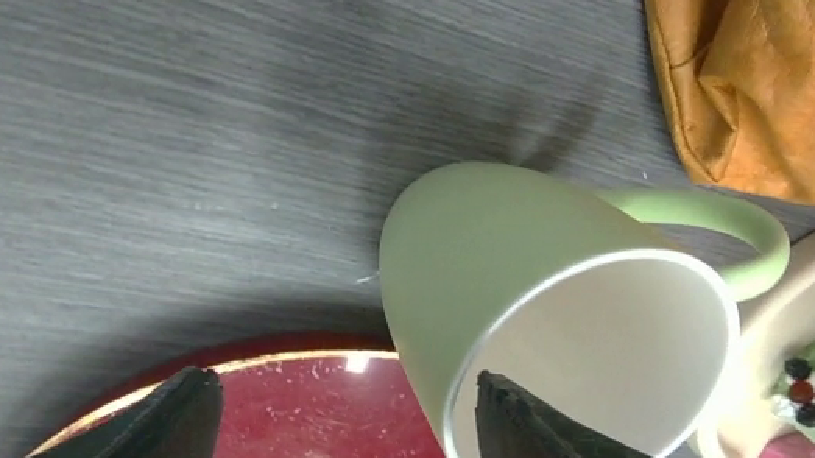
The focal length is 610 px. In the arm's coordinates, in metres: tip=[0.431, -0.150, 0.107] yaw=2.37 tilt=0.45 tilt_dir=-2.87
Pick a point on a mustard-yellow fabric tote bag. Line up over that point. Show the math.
Mustard-yellow fabric tote bag: pixel (747, 56)
Spot straight below the gripper: (288, 244)
Gap right in the picture ~ 0.144 m
Gap up in the picture ~ 0.067 m
Picture right, in the arm's axes = (cos(yaw), sin(yaw)) = (cos(2.37), sin(2.37)) = (-0.717, 0.697)
Picture up, in the arm's axes = (-sin(yaw), cos(yaw)) = (-0.697, -0.717)
Move = gap right * picture right + gap up * picture up = 0.144 * (-0.717, 0.697) + 0.067 * (-0.697, -0.717) = (-0.150, 0.052) m
Target = tip + move = (0.431, -0.150) + (-0.150, 0.052) = (0.281, -0.098) m
Length of the move = sqrt((-0.150)**2 + 0.052**2) = 0.159 m
Lined up before the move (within 0.02 m)? 0.159 >= 0.02, so no
